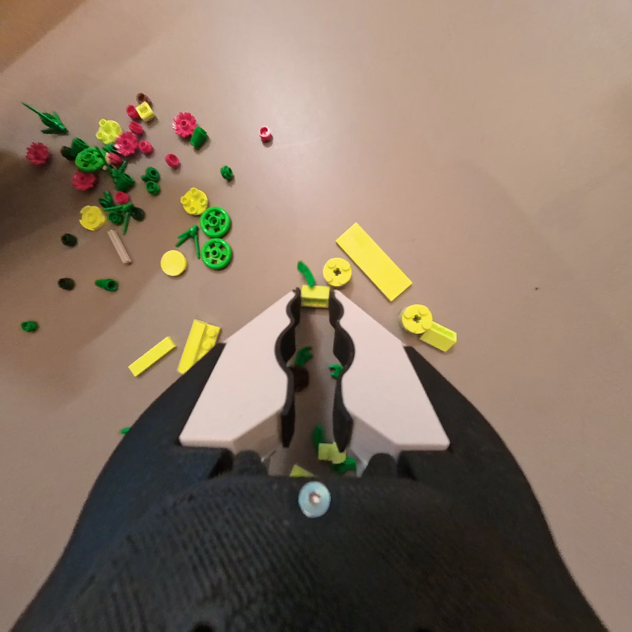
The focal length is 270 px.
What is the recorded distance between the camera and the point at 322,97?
0.531 feet

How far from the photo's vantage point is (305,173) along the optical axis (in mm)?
162

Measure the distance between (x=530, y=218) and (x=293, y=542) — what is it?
0.187m

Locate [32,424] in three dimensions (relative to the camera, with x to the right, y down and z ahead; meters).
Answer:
(-0.187, 0.072, 0.175)

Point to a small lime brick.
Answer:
(315, 297)

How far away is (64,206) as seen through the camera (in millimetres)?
176

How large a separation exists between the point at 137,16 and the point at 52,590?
0.283 meters

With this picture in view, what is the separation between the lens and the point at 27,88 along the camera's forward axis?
0.180 m

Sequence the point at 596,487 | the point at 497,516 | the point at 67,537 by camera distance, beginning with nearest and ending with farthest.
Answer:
the point at 497,516, the point at 596,487, the point at 67,537

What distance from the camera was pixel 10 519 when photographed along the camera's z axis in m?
0.175

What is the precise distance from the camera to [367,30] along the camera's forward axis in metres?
0.160

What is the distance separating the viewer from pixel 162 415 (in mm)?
70

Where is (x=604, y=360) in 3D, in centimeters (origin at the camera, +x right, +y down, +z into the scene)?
(15.6, 2.4, 14.4)

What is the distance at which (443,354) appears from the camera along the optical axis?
0.499ft

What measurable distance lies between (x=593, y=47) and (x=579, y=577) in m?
0.290

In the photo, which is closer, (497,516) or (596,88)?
(497,516)

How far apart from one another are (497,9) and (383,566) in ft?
0.855

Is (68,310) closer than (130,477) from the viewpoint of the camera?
No
